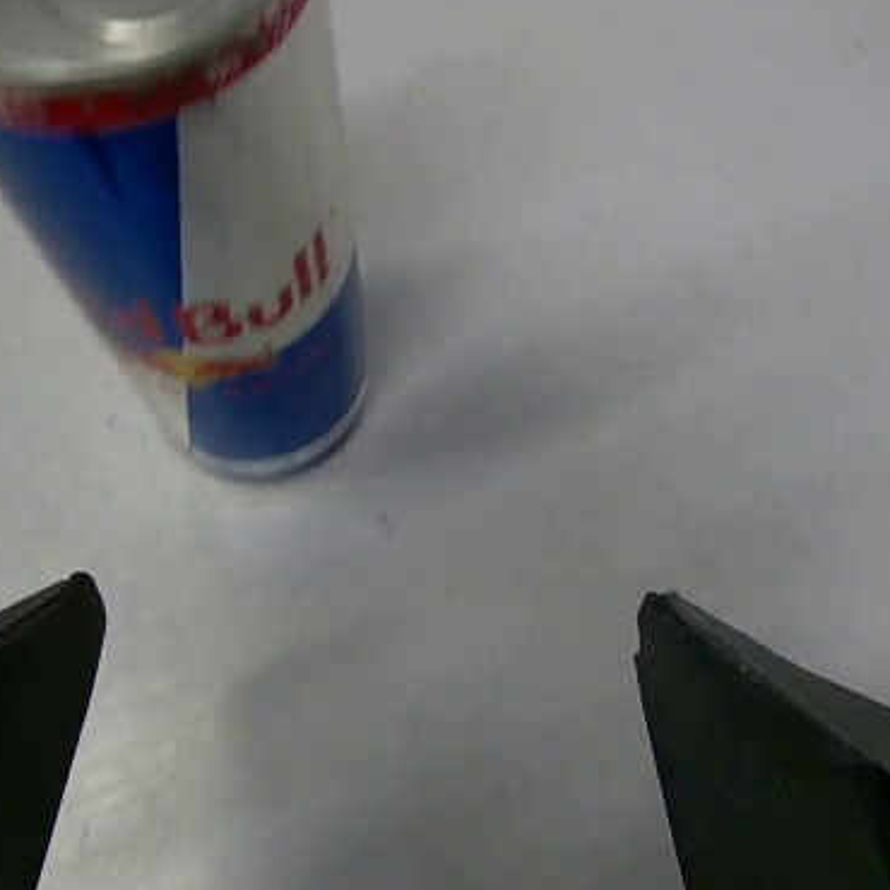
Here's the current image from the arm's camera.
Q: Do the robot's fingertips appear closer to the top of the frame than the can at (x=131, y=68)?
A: no
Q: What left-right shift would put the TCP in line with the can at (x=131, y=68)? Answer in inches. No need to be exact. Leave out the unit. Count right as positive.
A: -1
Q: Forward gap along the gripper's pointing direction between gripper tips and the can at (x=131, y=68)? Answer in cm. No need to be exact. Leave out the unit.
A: 2
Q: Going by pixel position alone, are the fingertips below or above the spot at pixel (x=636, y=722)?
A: above
